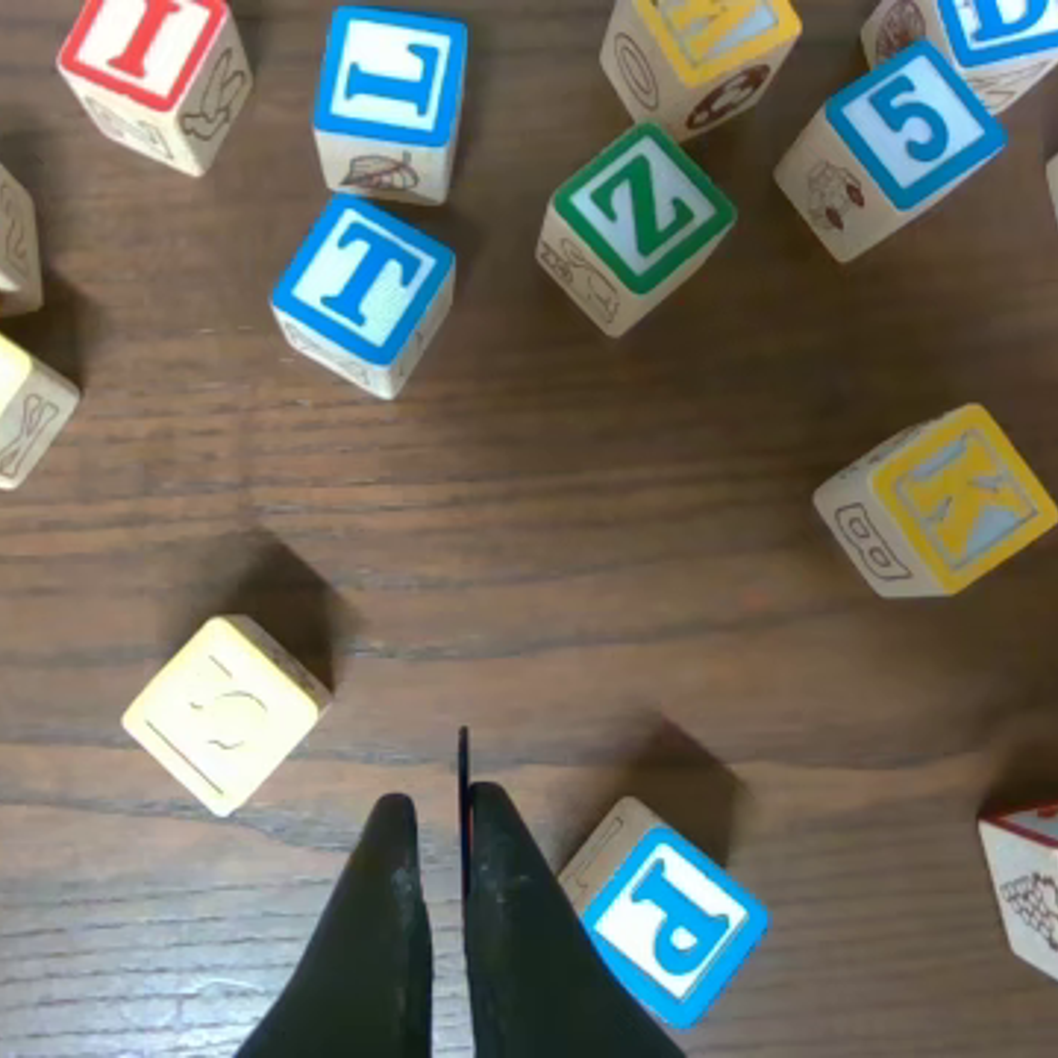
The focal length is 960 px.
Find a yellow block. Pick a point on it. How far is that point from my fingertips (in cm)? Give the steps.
Where the fingertips would meet: at (414, 875), depth ≈ 9.5 cm
Yellow block: at (230, 709), depth ≈ 19.3 cm
Forward = object depth - fingertip depth = 19.3 - 9.5 = 9.8 cm
Right of the fingertips ≈ -3.7 cm
Down from the fingertips ≈ 0.3 cm
Straight-line distance = sqrt(forward^2 + right^2 + down^2) = sqrt(9.8^2 + (-3.7)^2 + 0.3^2) = 10.5 cm
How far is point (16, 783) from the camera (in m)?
0.222
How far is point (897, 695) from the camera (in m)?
0.222
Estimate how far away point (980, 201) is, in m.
0.234
